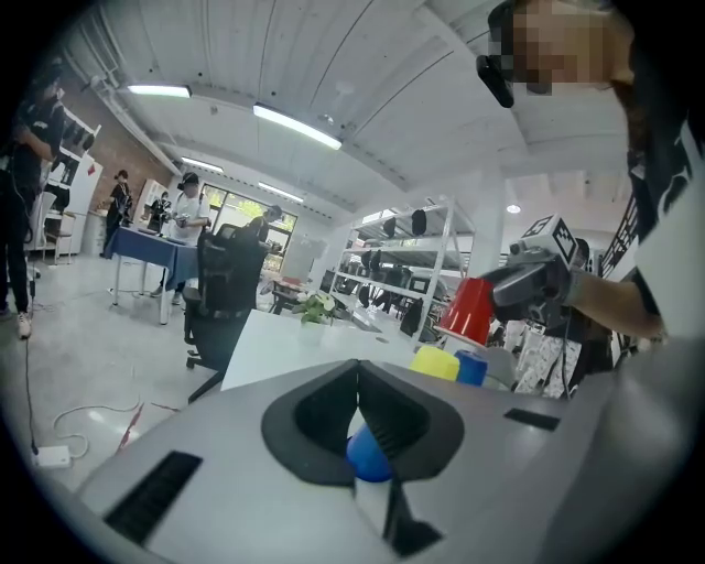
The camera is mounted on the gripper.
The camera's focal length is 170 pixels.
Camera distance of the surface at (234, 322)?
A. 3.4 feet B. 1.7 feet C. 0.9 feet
A
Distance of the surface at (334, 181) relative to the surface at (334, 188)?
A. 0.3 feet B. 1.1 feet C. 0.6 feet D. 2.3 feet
B
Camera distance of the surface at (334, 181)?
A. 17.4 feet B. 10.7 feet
B
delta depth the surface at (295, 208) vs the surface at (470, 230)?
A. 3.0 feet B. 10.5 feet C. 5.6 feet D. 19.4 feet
B
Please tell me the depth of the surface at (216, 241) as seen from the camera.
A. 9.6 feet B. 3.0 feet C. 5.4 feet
B
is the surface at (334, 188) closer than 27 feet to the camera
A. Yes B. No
A
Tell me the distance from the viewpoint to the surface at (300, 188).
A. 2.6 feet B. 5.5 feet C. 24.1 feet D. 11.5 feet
D
